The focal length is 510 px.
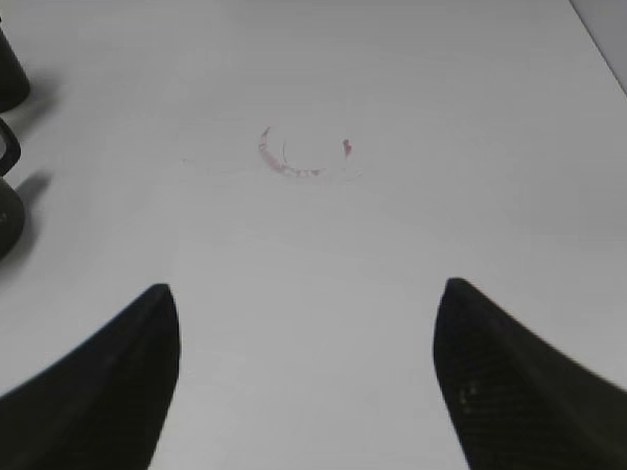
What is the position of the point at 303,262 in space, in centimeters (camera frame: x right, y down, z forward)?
(-0.7, 2.1, 38.2)

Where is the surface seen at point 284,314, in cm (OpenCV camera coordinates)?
(-2.0, 5.5, 35.8)

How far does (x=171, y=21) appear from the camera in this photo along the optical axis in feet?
1.882

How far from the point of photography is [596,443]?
6.3 cm

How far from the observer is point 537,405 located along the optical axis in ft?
0.247

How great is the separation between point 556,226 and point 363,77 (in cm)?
23.3

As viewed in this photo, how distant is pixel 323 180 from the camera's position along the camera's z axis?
16.93 inches

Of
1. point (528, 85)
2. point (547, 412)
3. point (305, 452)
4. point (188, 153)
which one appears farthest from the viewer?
point (528, 85)

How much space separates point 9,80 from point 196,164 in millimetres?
203

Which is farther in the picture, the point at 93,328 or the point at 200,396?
the point at 93,328

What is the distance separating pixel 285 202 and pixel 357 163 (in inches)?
2.92

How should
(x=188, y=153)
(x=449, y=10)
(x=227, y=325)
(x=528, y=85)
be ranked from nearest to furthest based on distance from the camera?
1. (x=227, y=325)
2. (x=188, y=153)
3. (x=528, y=85)
4. (x=449, y=10)

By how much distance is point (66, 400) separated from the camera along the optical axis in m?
0.075

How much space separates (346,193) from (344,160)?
0.039m

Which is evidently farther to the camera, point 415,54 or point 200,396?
point 415,54

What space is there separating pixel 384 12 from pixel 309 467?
0.483 metres

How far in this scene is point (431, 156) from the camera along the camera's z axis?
0.443 metres

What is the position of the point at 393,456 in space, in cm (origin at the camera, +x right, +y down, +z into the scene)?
(4.6, 12.8, 30.4)

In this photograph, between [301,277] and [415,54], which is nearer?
[301,277]

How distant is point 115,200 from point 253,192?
113mm

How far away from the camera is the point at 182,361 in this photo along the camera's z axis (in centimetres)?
34.0

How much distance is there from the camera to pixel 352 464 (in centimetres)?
30.2

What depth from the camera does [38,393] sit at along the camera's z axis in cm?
7.7
